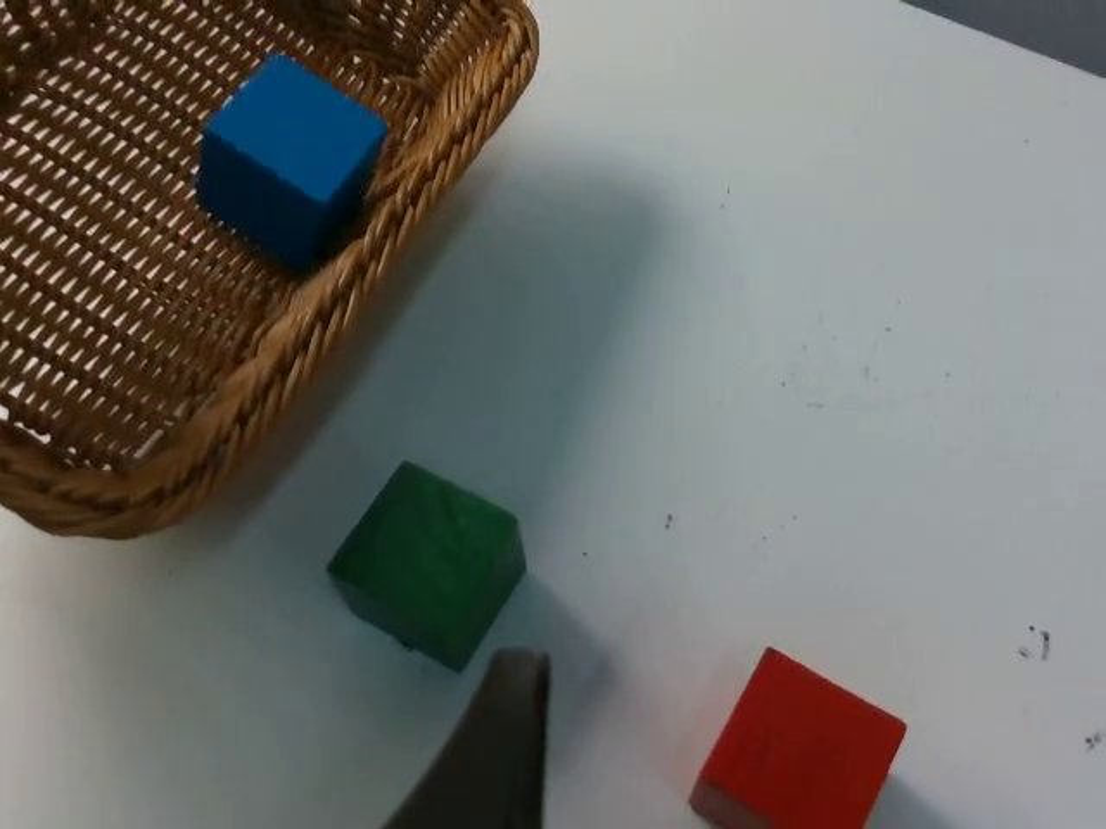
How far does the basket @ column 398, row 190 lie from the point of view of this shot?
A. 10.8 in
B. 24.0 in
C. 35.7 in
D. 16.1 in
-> D
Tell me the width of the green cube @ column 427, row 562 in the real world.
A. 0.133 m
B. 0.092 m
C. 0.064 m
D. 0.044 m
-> C
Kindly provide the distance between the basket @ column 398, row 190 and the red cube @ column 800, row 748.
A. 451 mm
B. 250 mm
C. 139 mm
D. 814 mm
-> B
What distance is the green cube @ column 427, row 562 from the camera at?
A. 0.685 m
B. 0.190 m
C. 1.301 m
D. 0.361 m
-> D
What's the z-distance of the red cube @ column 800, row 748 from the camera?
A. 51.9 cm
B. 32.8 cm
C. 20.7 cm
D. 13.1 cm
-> B
